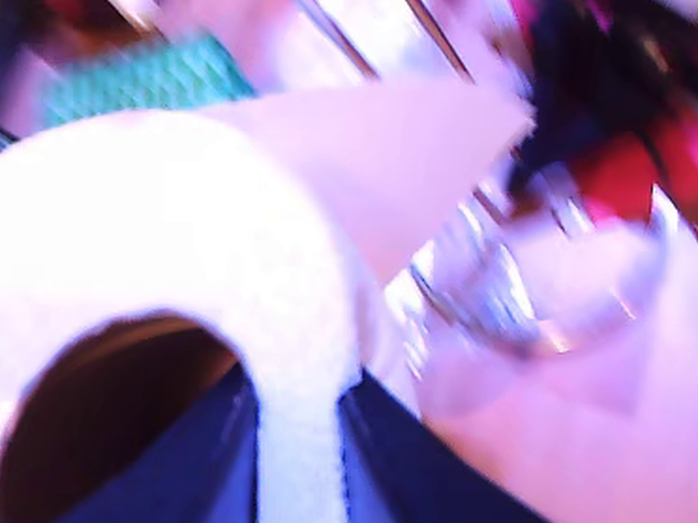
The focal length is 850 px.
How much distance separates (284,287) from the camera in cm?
12.3

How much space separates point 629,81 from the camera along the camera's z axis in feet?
1.27

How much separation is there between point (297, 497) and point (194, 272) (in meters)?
0.03

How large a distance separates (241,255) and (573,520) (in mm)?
345

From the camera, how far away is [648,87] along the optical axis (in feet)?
1.26

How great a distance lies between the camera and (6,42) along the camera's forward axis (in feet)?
1.78

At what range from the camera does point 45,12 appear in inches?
22.17

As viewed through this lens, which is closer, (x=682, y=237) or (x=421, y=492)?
(x=421, y=492)

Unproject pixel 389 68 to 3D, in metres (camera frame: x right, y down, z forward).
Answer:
(0.024, -0.115, 0.502)

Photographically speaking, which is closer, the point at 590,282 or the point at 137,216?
the point at 137,216

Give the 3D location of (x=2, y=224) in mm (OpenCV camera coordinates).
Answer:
(-51, -5, 122)

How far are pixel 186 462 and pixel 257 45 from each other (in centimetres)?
46.0

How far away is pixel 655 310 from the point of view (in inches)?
17.21

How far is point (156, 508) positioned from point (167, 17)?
0.51 m

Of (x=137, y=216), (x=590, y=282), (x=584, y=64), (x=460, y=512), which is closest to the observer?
(x=460, y=512)

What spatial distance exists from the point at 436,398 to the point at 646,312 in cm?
11.1

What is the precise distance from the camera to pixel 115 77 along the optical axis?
19.81 inches

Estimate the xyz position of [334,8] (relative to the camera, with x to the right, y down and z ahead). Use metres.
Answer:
(-0.008, -0.158, 0.521)

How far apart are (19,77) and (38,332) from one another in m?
0.50

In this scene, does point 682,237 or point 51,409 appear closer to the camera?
point 51,409

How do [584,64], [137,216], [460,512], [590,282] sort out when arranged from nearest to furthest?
[460,512], [137,216], [584,64], [590,282]

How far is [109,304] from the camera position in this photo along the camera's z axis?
0.12 m

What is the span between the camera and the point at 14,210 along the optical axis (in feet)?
0.40
